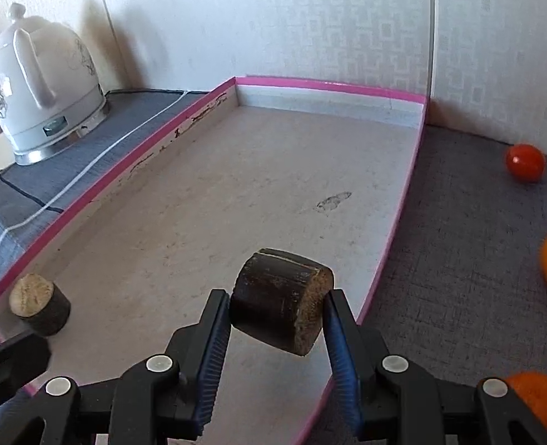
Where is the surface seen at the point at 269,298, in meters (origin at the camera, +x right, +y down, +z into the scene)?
(-0.001, 0.024, 0.109)

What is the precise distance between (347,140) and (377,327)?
157 mm

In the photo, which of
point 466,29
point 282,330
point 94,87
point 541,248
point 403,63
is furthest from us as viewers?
point 94,87

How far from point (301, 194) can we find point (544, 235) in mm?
161

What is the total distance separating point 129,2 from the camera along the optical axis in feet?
1.061

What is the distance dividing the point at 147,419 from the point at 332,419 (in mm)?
87

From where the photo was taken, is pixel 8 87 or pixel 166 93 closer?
pixel 8 87

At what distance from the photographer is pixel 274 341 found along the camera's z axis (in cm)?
11.2

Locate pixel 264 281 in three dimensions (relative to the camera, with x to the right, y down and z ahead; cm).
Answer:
(-0.3, 1.9, 11.1)

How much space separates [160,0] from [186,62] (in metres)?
0.081

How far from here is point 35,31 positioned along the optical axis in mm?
274

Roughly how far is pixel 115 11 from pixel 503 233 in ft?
1.540

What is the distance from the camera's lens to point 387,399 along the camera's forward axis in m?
0.070

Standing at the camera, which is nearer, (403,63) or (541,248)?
(541,248)

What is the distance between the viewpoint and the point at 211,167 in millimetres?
257

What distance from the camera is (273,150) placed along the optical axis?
0.260m

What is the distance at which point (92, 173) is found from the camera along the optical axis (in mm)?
286

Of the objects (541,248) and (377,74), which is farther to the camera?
(377,74)

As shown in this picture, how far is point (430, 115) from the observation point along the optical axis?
25.5cm

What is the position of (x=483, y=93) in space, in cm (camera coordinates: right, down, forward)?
(16.3, -9.8, 21.5)

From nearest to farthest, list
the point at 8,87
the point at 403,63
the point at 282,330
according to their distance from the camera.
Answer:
the point at 282,330 → the point at 403,63 → the point at 8,87

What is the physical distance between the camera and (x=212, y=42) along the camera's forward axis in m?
0.314
